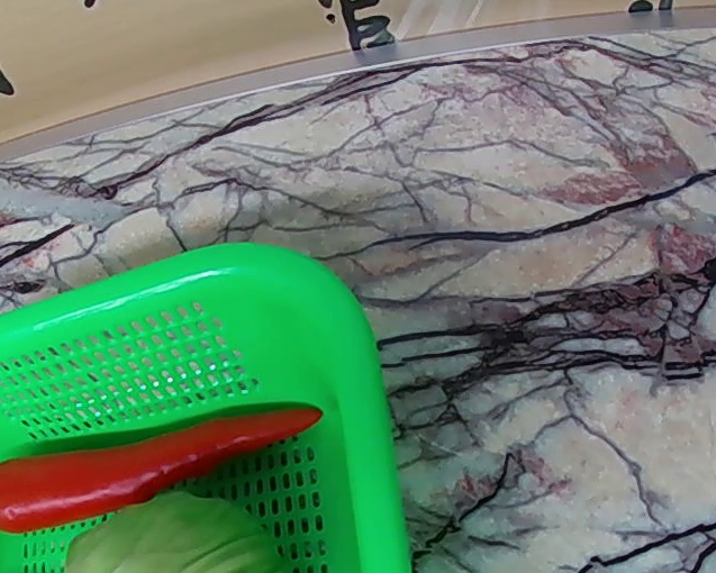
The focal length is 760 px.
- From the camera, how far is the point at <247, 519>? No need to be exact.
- 11 in.
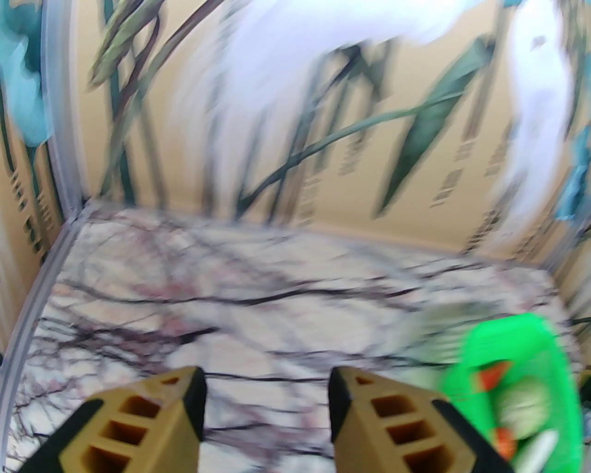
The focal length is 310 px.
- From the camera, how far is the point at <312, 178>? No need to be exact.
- 18 in.
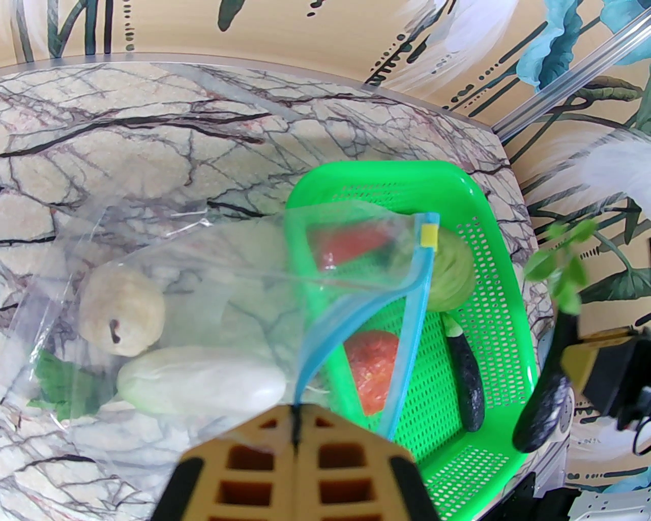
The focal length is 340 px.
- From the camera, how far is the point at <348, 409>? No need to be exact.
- 8 in.
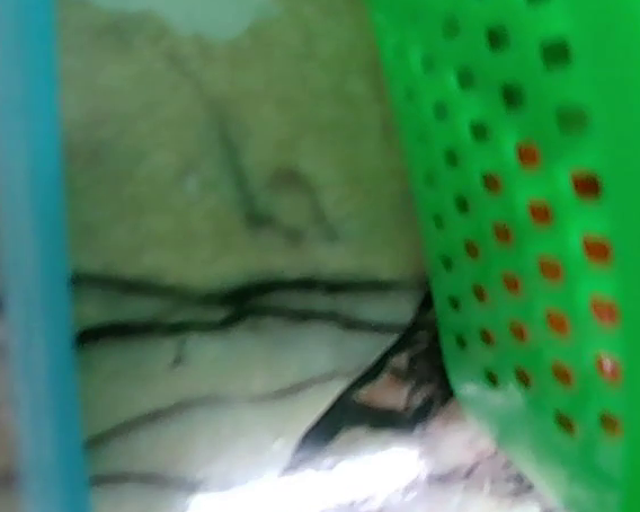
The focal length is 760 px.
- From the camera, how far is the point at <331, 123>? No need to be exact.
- 6 in.
